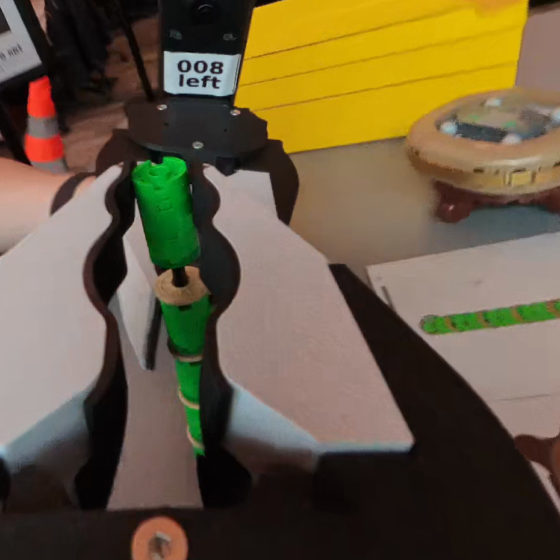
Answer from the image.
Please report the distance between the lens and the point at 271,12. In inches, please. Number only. 21.5
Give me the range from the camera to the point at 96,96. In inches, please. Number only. 134.8
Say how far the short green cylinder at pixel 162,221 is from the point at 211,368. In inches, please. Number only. 2.5
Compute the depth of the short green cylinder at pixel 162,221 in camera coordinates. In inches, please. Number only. 5.1
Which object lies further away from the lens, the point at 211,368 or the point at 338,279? point at 338,279
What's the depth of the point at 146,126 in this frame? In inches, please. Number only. 9.0
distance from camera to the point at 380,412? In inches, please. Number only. 3.0
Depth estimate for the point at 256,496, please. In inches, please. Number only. 2.5
